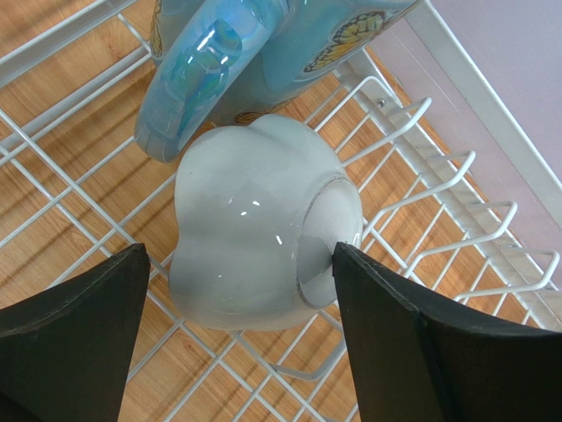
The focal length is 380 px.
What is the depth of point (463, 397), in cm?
6.1
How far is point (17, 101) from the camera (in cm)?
20.6
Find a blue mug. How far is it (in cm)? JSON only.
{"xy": [240, 53], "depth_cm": 10.1}
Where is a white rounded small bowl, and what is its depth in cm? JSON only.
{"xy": [257, 233], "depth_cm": 12.9}
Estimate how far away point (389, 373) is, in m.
0.09
